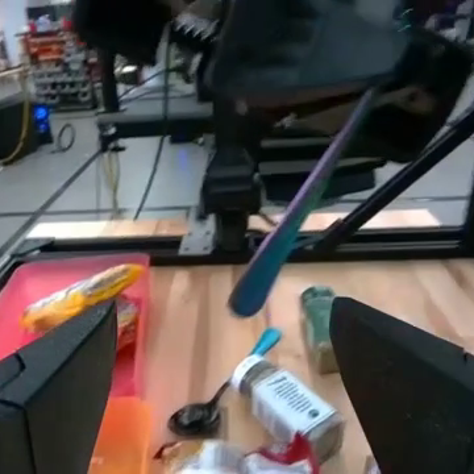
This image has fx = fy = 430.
**A person stands opposite the camera, facing it. Is 'reach right from the spoon near column 195, row 421' the right advice for getting the small jar near column 291, row 410?
A: yes
B: no**
B

**Reading this photo left to right like a line of text, which comes first, the spoon near column 195, row 421 or the small jar near column 291, row 410?
A: the spoon
B: the small jar**
A

**Drag the red-ended box near column 40, row 278 horizontally toward the nearest side edge of the frame. Which of its sides is at the back, right or left?
A: left
B: right**
B

**Nudging the orange bin near column 121, row 449 so it sits nearer the image's vertical centre line means moving it which way, right or left?
A: left
B: right**
B

